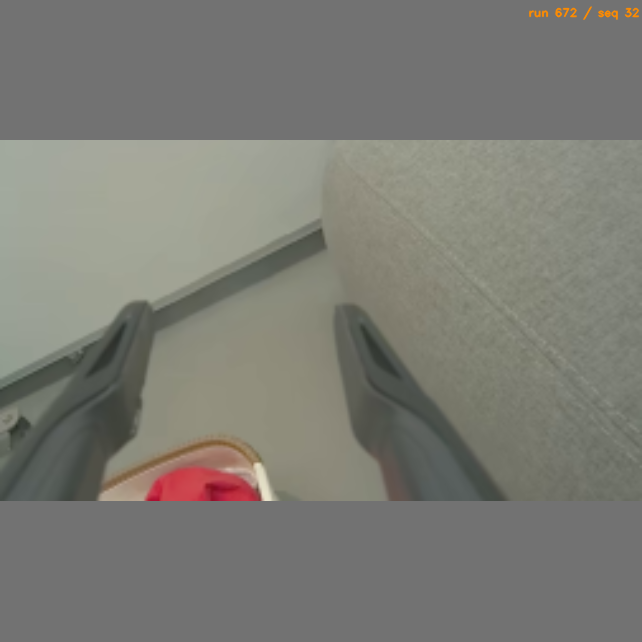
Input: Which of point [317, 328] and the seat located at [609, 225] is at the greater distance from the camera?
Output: point [317, 328]
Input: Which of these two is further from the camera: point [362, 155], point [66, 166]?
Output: point [66, 166]
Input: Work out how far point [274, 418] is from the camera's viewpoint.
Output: around 65.2 centimeters
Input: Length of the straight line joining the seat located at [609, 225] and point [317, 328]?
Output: around 51.3 centimeters
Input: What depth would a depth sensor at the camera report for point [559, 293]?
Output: around 24.2 centimeters
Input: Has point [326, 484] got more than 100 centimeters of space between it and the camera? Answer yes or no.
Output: no
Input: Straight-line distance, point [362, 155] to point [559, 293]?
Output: around 21.6 centimeters
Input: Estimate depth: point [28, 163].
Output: around 58.1 centimeters
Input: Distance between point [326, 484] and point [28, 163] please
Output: around 59.7 centimeters
